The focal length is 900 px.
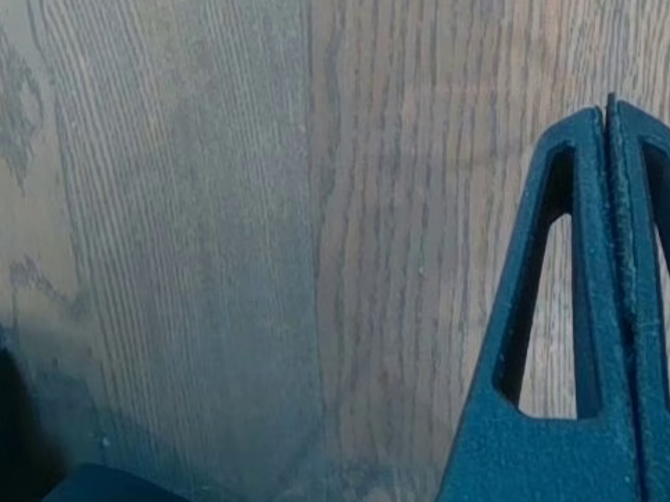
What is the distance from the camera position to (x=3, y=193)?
50.6 cm

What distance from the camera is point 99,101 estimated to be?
1.536ft

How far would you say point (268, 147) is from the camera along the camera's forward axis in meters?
0.455

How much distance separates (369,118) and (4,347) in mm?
253

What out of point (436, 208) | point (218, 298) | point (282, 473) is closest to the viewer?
point (436, 208)

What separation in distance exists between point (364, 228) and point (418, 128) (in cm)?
6.1

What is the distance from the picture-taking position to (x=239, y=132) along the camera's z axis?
17.96 inches

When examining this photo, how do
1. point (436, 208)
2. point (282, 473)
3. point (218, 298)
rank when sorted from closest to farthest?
point (436, 208)
point (218, 298)
point (282, 473)

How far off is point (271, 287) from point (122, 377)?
108 mm

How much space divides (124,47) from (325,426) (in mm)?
227

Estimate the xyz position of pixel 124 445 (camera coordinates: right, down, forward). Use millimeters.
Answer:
(-116, 110, 561)

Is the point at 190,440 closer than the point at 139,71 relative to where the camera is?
No

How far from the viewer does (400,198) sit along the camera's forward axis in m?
0.449

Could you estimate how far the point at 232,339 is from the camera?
1.674ft

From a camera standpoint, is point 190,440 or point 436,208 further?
point 190,440

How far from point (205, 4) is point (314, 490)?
28.0cm

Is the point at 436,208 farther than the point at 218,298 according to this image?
No

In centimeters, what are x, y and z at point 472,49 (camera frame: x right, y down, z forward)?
(6.3, -9.3, 40.6)

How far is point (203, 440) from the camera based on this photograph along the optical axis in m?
0.545

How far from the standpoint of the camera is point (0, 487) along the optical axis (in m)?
0.548

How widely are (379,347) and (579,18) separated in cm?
20.5

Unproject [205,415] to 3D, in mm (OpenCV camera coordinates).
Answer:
(-68, 91, 537)

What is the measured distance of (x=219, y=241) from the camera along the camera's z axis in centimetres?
48.6
